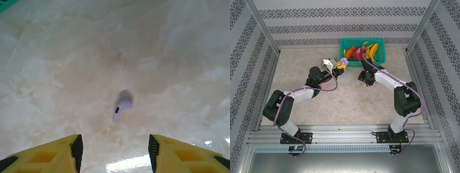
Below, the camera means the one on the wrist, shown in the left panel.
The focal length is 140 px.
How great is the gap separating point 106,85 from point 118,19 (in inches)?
2.89

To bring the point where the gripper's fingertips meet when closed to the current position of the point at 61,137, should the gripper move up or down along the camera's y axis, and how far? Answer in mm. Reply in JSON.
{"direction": "down", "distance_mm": 32}

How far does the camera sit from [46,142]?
20.3cm

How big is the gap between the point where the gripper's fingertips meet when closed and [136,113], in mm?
71

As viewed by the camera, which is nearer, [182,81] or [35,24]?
[182,81]

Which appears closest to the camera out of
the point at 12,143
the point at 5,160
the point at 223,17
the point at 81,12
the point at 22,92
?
the point at 5,160

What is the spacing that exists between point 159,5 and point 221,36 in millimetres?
64

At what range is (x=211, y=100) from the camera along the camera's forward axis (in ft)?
0.451

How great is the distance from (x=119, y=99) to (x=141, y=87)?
0.029 meters

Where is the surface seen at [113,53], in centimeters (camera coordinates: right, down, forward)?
(-0.2, -3.8, 15.8)

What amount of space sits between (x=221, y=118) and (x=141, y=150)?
89 millimetres

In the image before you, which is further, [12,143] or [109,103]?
[12,143]

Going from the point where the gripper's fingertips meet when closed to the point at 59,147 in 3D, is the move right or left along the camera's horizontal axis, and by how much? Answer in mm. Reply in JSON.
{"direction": "left", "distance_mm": 29}

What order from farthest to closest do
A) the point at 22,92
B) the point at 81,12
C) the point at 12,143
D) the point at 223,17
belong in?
1. the point at 12,143
2. the point at 22,92
3. the point at 81,12
4. the point at 223,17

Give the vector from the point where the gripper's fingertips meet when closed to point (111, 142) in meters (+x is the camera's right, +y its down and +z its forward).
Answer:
(-0.004, 0.031, 0.081)

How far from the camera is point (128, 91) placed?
0.159m

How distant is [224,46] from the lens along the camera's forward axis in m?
0.129

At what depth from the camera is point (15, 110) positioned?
0.211 metres

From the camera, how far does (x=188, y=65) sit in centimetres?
13.9

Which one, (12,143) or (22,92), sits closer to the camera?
(22,92)

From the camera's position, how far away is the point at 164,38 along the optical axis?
141 millimetres

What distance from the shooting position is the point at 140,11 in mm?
144

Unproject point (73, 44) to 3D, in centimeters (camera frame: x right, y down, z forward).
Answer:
(-5.0, -5.2, 16.9)

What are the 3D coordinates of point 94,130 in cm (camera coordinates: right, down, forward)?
(-2.6, 5.3, 17.8)

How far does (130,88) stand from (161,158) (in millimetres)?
94

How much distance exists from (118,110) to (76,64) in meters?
0.075

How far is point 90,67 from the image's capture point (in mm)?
168
